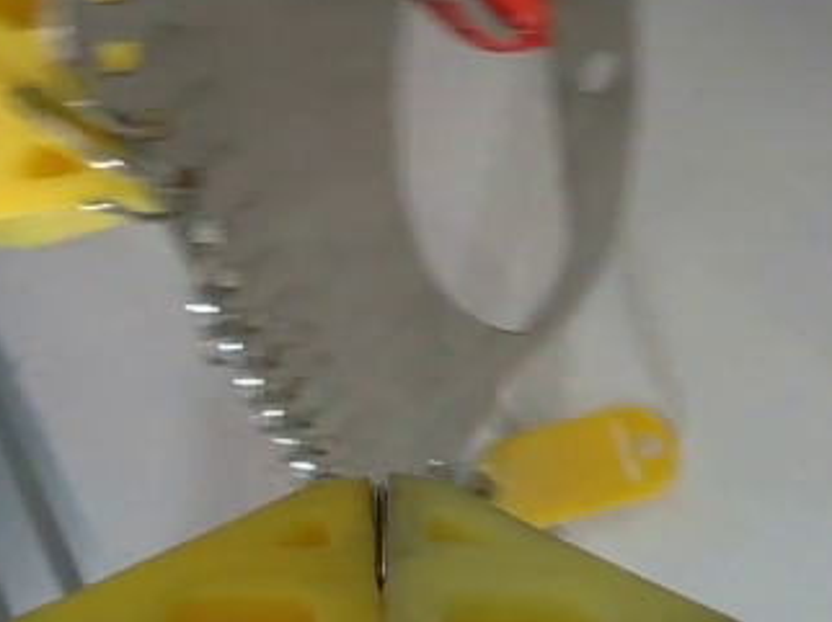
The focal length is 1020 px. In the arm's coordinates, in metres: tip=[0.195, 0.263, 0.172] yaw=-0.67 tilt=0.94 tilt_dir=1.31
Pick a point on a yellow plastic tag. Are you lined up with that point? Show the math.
Yellow plastic tag: at (580, 460)
Spot straight below the gripper: (717, 549)
Error right in the picture ~ -0.029 m
Error up in the picture ~ 0.020 m
Picture right, in the arm's axes = (cos(yaw), sin(yaw)) = (cos(-0.67), sin(-0.67)) = (0.784, -0.621)
Picture up, in the arm's axes = (-sin(yaw), cos(yaw)) = (0.621, 0.784)
Move = error right * picture right + error up * picture up = -0.029 * (0.784, -0.621) + 0.020 * (0.621, 0.784) = (-0.010, 0.034) m
New position = tip + move = (0.195, 0.263) + (-0.010, 0.034) = (0.185, 0.297) m
Length of the move = sqrt((-0.010)**2 + 0.034**2) = 0.035 m
Lined up (within 0.02 m)? 0.035 >= 0.02, so no
